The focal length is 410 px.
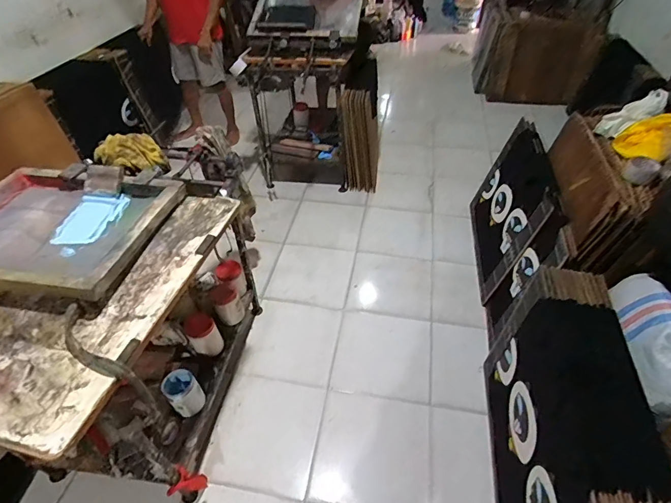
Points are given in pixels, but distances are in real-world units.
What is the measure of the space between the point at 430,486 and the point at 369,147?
1.855 m

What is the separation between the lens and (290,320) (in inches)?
76.35

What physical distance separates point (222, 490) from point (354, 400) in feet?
1.862

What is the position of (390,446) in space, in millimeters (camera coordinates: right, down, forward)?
(213, 762, 1587)

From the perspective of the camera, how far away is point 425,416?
157.0 cm

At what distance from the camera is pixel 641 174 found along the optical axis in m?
1.261

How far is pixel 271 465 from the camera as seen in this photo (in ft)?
4.955

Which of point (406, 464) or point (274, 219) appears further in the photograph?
point (274, 219)

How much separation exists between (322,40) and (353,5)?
1.429 feet

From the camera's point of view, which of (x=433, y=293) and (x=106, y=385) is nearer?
(x=106, y=385)

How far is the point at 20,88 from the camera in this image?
1.903m

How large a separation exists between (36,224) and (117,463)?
0.763m

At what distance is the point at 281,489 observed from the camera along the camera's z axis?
58.23 inches

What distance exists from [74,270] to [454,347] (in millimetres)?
1410

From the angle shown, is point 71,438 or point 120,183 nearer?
point 71,438

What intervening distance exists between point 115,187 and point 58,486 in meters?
1.053

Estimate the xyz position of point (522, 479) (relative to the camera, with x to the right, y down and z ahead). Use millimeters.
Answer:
(527, 644, 1148)

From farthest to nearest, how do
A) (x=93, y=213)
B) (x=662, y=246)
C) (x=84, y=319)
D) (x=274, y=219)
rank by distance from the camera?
1. (x=274, y=219)
2. (x=93, y=213)
3. (x=662, y=246)
4. (x=84, y=319)

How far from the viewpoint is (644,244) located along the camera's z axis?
1140mm

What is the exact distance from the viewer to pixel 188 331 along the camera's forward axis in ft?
5.009

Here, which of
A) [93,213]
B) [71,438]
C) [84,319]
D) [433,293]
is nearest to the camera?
[71,438]

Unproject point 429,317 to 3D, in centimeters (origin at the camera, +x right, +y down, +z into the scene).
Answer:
(44.8, 31.5, 194.5)

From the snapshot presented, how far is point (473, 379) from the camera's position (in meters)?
1.640
